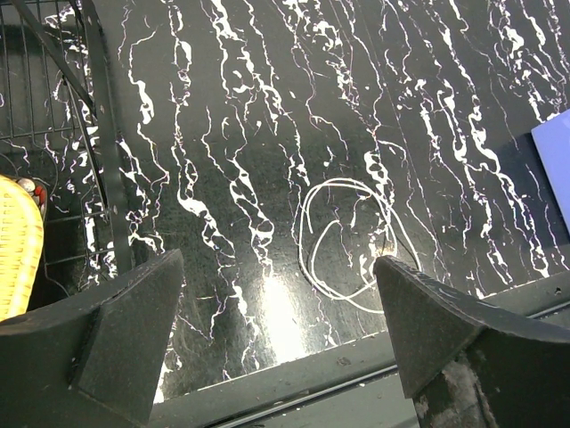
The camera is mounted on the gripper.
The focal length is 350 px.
In three-dimensional space, how far apart are point (211, 204) and point (529, 168)?
431 mm

Is it more than 900 mm from the camera to point (268, 191)? Return a boolean.
False

Distance from camera: which is greater, point (211, 204) or point (161, 394)?
Point (211, 204) is further away.

Depth estimate for point (199, 295), please.
Close to 340 mm.

Give me the depth of point (30, 280).
I'd say 262 mm.

Find the depth of point (180, 341).
About 326 mm.

